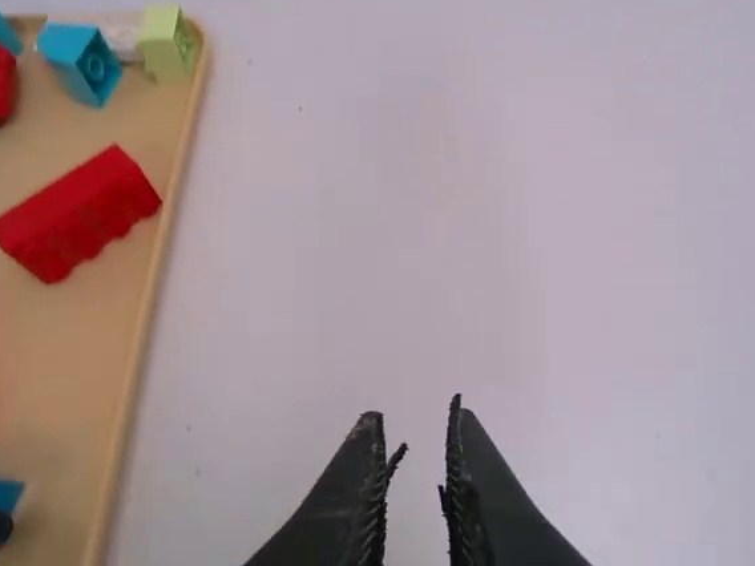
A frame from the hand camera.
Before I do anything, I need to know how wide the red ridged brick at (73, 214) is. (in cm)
3.7 cm wide.
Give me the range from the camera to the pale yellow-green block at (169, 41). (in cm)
The pale yellow-green block at (169, 41) sits about 28.9 cm away.
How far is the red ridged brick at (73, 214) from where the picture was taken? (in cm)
The depth is 22.7 cm.
